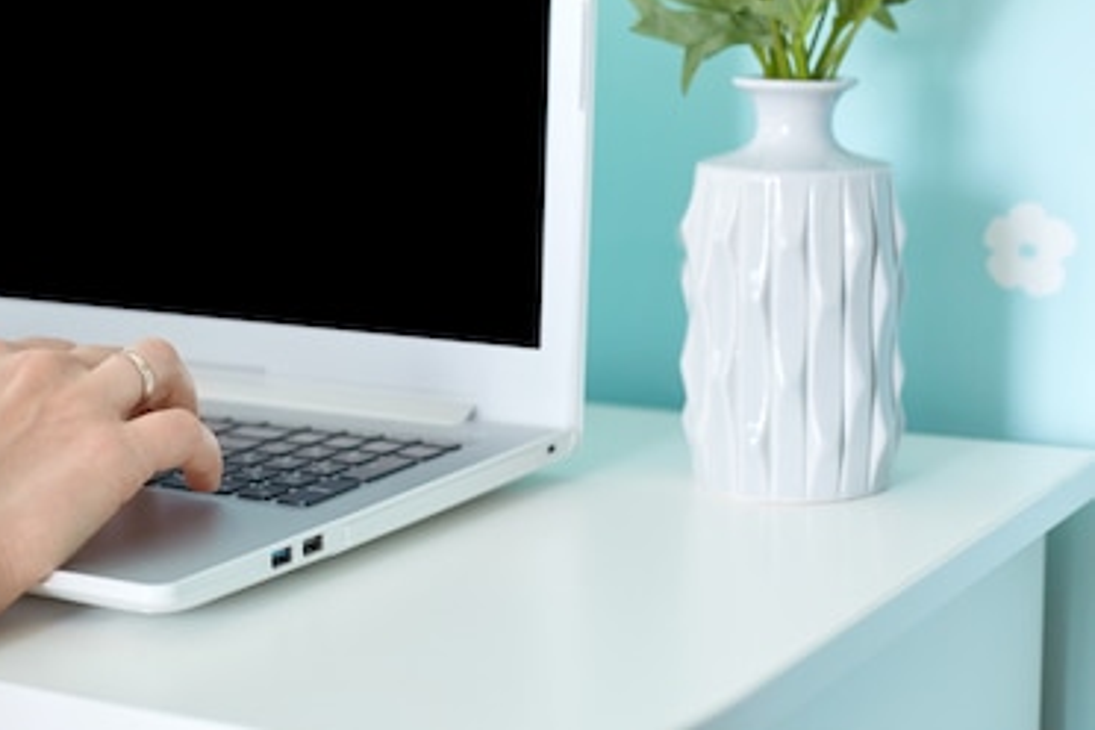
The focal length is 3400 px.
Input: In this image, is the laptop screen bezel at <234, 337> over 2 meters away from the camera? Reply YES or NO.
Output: NO
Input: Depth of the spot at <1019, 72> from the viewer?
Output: I'd say 1.36 meters.
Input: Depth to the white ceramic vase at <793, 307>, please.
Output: Maybe 1.23 meters.
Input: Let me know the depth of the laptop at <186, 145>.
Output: 1.36 meters or so.
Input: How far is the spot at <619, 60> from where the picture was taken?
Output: 1.45 meters.
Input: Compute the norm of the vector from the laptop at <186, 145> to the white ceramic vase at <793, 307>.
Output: They're about 0.26 meters apart.
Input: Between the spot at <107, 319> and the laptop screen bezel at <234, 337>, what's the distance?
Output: approx 0.06 meters
